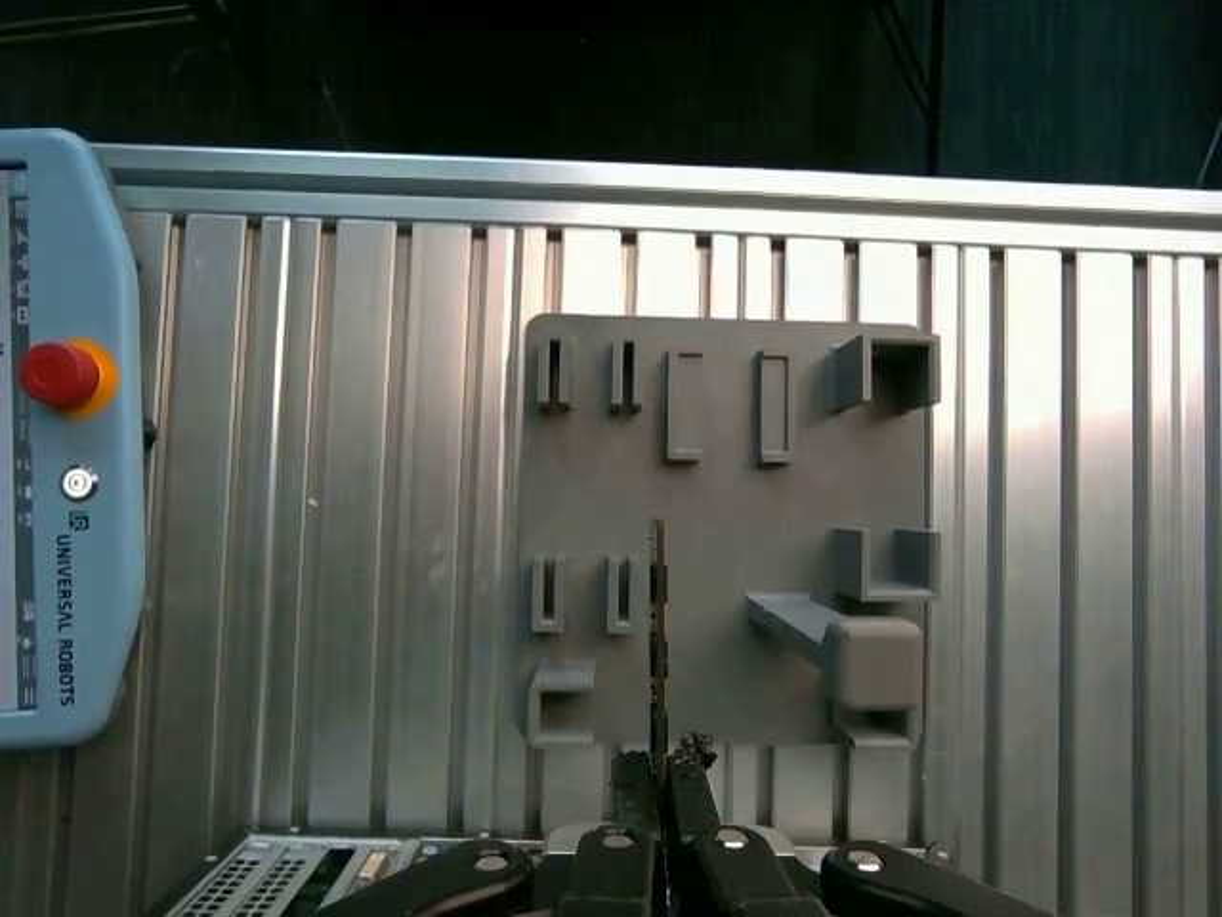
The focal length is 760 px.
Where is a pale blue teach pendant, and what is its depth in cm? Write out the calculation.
Location: (60, 478)
Endpoints: (72, 136), (72, 744)
Span in the image = 744 - 136 = 608 px
True span: about 28.5 cm
Distance = focal length * true span / span in the image = 760 * 28.5 / 608 = 35.6 cm
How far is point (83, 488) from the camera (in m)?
0.346
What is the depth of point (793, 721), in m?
0.382
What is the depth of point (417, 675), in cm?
38.1
